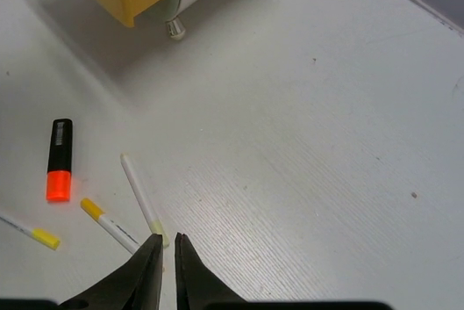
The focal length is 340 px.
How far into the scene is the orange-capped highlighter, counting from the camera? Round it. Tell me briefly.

The estimated depth of the orange-capped highlighter from the camera is 0.39 m.

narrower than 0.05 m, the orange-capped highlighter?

yes

